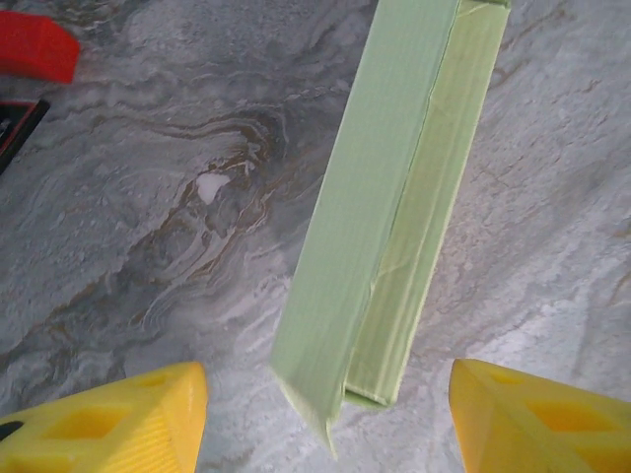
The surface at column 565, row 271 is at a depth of 9 inches.
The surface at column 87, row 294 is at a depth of 10 inches.
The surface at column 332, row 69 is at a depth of 10 inches.
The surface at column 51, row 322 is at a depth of 10 inches.
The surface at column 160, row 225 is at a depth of 10 inches.
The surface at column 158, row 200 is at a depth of 10 inches.
